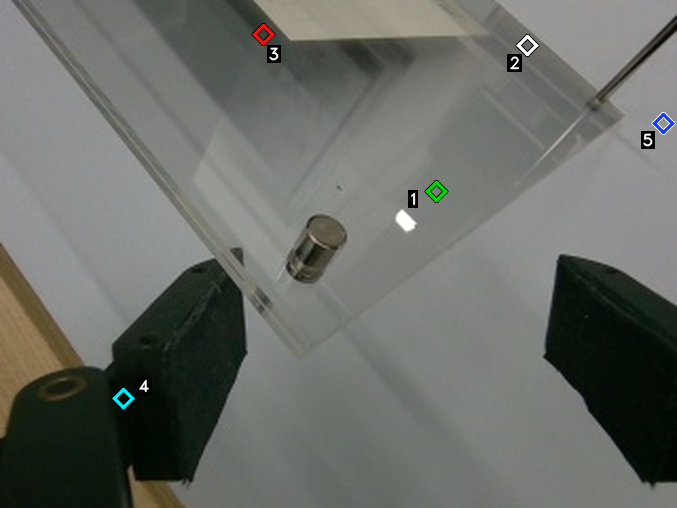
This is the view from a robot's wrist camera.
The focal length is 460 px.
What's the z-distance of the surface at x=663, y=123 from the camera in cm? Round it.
25

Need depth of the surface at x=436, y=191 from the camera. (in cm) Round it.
18

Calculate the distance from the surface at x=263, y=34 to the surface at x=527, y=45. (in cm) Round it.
15

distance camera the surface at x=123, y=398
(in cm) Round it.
7

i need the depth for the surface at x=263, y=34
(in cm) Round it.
20

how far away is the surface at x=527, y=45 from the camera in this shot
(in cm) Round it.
25

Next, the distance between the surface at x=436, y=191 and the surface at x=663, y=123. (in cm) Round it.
17

